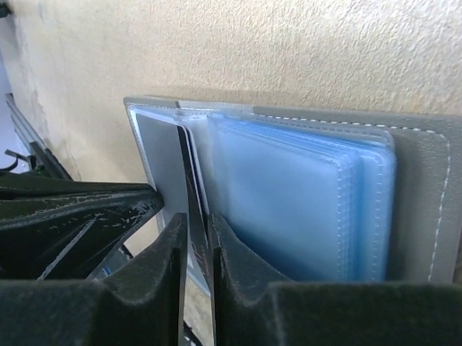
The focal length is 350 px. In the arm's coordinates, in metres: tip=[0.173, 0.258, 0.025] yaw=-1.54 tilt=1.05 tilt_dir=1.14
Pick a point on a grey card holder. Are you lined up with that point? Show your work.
Grey card holder: pixel (435, 146)
Spot straight below the gripper: (224, 209)
Offset right in the image ≈ 0.075 m
Offset up in the image ≈ 0.056 m
Image right, in the arm's axes = (cos(yaw), sin(yaw)) = (cos(-1.54), sin(-1.54)) = (0.031, -1.000)
Image up, in the arm's axes = (-sin(yaw), cos(yaw)) = (1.000, 0.031)
Move = offset right × image right + offset up × image up = 0.075 × (0.031, -1.000) + 0.056 × (1.000, 0.031) = (0.058, -0.073) m
Target = tip + move = (0.173, 0.258) + (0.058, -0.073) = (0.231, 0.185) m
Length of the move = √(0.058² + (-0.073)²) = 0.093 m
Lined up (within 0.02 m)? 0.093 ≥ 0.02, so no
